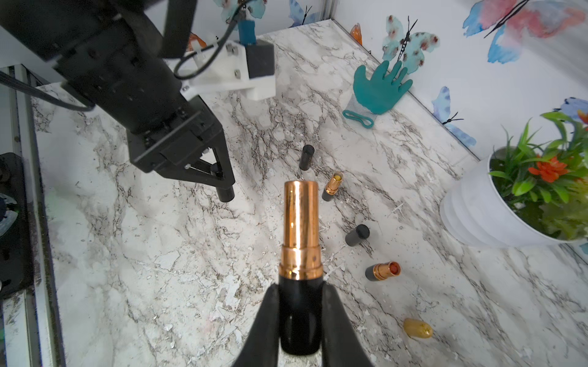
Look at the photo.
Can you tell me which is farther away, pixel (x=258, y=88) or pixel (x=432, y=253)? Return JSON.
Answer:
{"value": "pixel (x=432, y=253)"}
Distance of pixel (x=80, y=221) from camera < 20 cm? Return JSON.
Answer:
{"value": false}
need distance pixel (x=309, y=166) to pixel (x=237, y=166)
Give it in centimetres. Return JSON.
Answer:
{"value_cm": 12.5}
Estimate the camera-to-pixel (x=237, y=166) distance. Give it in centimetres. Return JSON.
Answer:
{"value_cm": 35.4}
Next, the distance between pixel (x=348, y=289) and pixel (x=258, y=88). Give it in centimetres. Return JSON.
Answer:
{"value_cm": 26.8}
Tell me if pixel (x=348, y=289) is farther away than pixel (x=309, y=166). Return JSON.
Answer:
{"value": false}
